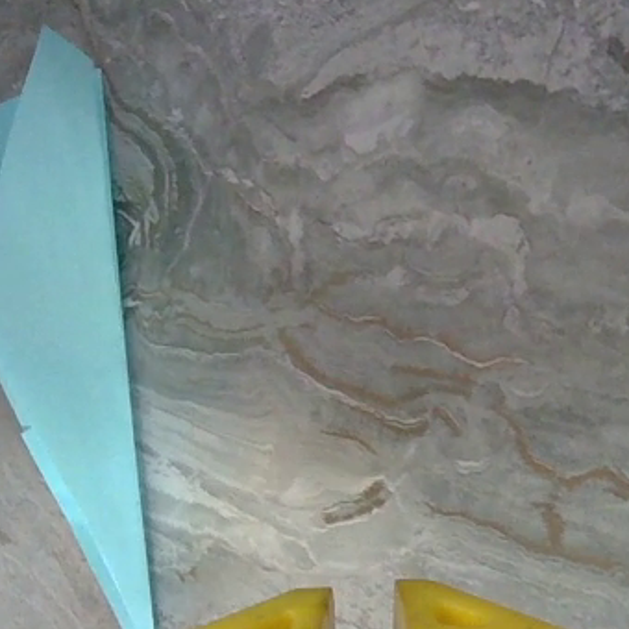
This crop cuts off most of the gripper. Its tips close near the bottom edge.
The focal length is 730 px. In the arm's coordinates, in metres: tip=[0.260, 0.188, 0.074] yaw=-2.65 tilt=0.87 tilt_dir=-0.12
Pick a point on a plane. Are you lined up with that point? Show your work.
Plane: at (60, 308)
Where the gripper would land if lowered vertically: (585, 530)
Gap right in the image ≈ -0.186 m
Gap up in the image ≈ 0.053 m
Image right, in the arm's axes = (cos(yaw), sin(yaw)) = (cos(-2.65), sin(-2.65)) = (-0.882, -0.472)
Image up, in the arm's axes = (-sin(yaw), cos(yaw)) = (0.472, -0.882)
Move = gap right × image right + gap up × image up = -0.186 × (-0.882, -0.472) + 0.053 × (0.472, -0.882) = (0.189, 0.041) m
Goal = tip + move = (0.260, 0.188) + (0.189, 0.041) = (0.449, 0.229) m
Length of the move = √(0.189² + 0.041²) = 0.193 m
Lined up (within 0.02 m)? 0.193 ≥ 0.02, so no
